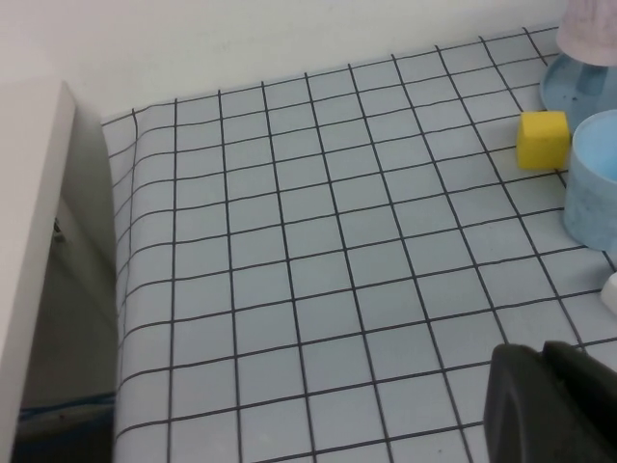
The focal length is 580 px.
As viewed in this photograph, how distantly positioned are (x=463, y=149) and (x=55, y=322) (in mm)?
736

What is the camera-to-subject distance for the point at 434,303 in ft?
1.55

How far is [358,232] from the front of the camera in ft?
1.74

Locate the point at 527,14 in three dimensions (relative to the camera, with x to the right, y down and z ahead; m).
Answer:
(0.254, -0.261, 0.695)

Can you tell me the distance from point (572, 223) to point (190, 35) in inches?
17.25

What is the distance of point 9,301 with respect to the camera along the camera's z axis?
45.3 cm

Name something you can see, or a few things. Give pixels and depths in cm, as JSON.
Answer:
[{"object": "cup", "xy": [593, 193], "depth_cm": 44.9}]

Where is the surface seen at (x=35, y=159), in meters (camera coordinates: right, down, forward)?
(-0.266, -0.075, 0.571)

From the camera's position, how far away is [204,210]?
572 mm

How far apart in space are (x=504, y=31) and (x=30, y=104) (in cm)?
54.5

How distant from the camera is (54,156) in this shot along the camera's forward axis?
1.950ft

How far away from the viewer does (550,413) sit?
3.54 inches

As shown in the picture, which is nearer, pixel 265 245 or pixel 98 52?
pixel 265 245

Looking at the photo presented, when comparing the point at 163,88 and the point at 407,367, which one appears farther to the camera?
the point at 163,88

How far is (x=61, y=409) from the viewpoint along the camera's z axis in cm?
124.4

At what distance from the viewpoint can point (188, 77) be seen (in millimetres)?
686

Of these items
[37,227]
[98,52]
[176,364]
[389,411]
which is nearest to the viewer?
[389,411]

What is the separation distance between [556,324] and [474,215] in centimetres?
12.3
